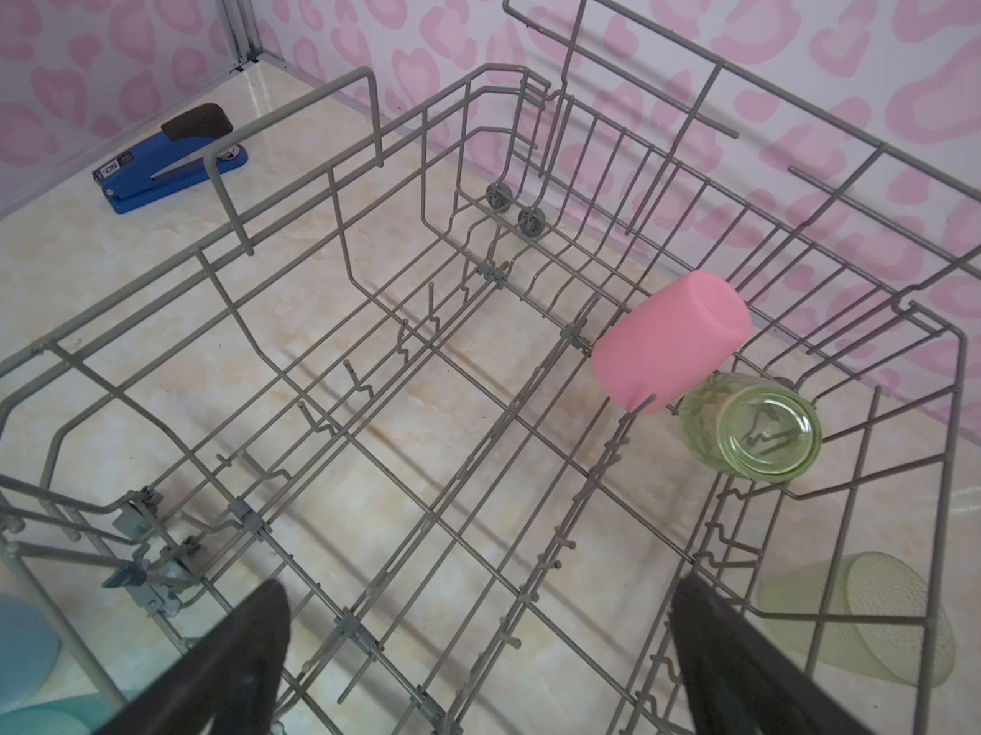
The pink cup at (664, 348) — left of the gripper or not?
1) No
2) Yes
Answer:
1
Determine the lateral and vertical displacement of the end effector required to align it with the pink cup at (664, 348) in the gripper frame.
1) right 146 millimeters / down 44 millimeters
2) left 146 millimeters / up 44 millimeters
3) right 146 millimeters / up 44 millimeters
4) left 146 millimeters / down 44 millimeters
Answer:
1
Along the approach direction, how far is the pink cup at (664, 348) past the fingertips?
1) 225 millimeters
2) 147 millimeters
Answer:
1
